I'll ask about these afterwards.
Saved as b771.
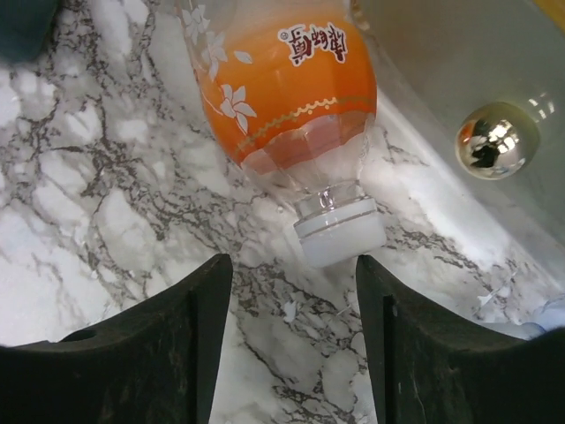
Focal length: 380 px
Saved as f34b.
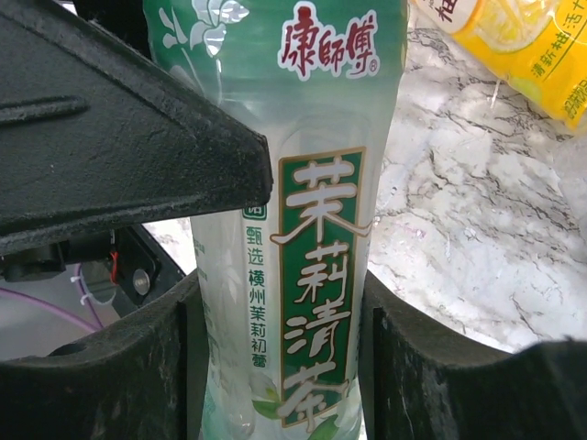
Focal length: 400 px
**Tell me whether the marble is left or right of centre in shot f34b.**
right

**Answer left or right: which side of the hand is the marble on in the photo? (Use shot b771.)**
left

